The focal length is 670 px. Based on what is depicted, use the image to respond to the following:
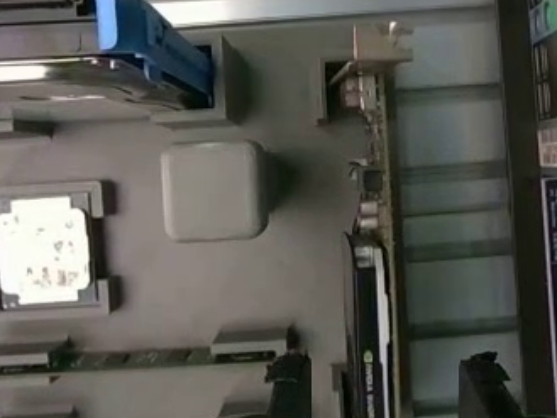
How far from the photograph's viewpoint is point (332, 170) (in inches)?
13.03

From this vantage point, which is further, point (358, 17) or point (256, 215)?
point (358, 17)

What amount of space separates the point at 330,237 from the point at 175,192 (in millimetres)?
150

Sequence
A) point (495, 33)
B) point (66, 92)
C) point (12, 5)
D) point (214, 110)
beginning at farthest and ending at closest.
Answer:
point (495, 33) → point (214, 110) → point (66, 92) → point (12, 5)

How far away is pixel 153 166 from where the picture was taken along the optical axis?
338 millimetres

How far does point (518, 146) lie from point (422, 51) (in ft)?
0.222

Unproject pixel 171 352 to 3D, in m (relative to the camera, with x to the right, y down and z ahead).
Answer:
(-0.051, 0.069, 0.333)

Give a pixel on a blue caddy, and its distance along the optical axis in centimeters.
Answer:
[33, 56], 18.7 centimeters

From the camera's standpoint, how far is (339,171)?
33.1 centimetres

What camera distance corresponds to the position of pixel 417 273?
1.100 ft

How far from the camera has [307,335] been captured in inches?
13.26

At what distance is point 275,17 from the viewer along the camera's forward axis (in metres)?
0.333

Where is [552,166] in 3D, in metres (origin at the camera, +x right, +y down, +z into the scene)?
(0.125, -0.019, 0.292)

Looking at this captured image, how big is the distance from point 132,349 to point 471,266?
0.572 ft

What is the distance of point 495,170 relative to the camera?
12.89 inches

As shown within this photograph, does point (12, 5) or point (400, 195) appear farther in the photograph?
point (400, 195)

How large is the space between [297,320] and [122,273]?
90 millimetres

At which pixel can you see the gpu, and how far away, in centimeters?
(369, 337), 25.5 centimeters

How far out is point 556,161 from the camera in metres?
0.286

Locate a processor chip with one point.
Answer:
(41, 251)
